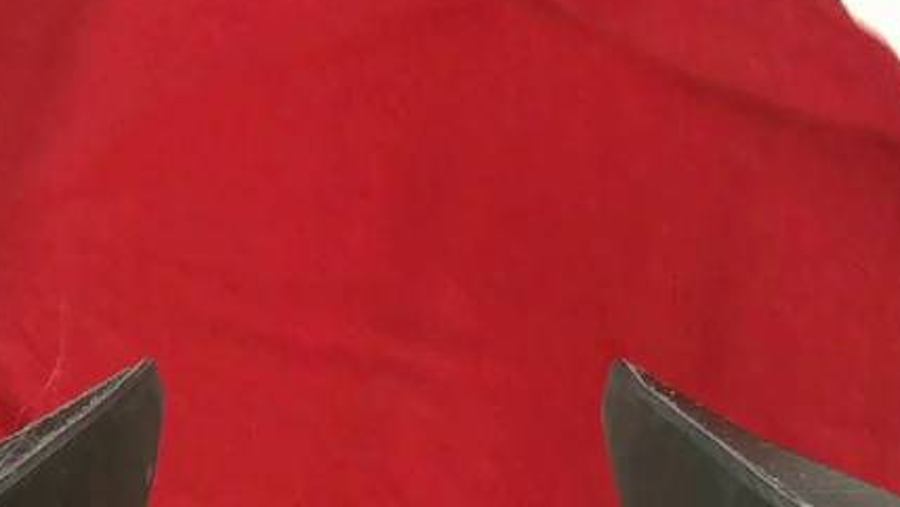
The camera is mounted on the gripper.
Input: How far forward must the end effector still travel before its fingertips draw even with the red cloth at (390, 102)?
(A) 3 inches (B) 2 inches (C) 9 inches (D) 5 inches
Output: C
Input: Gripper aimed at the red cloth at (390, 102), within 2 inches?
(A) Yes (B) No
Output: B
